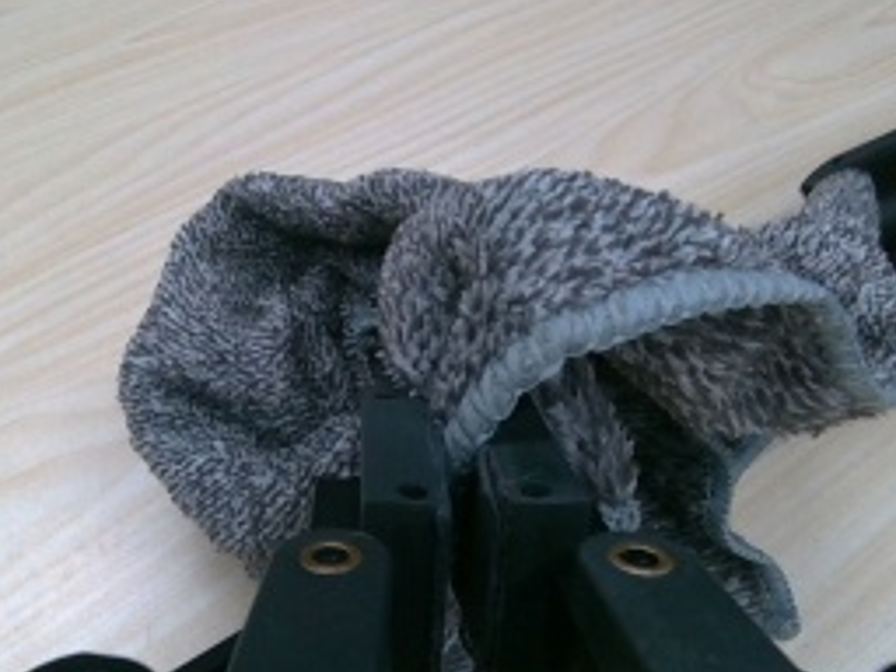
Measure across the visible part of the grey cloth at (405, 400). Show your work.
True size ~ 13.3 cm
Endpoints: (120, 397), (886, 406)
Apparent size = sqrt((886 - 120)**2 + (406 - 397)**2) = 766 px
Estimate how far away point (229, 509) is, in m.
0.14
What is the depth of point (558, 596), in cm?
7.9
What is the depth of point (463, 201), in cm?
11.1
